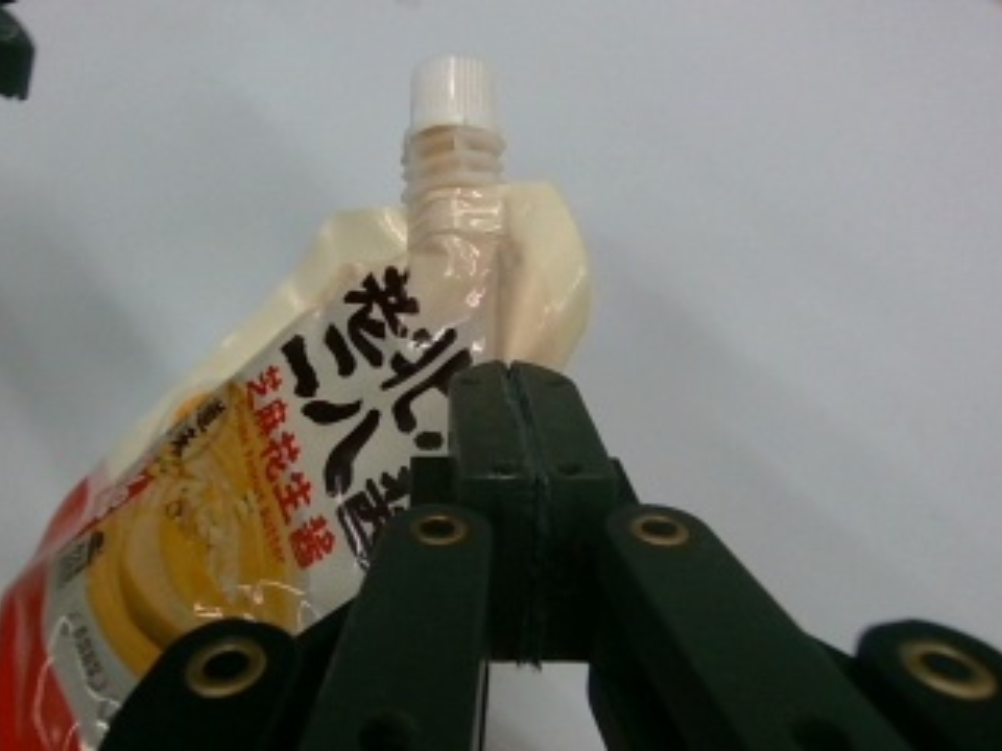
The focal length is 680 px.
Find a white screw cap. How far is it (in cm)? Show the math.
Location: (455, 82)
Endpoints: (414, 95), (493, 95)
Apparent span = 493 - 414 = 79 px
Real span ≈ 1.4 cm
Distance = focal length · real span / apparent span = 680 · 1.4 / 79 = 12.1 cm
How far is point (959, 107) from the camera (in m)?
0.251
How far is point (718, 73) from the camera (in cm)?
26.7
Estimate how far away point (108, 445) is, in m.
0.199
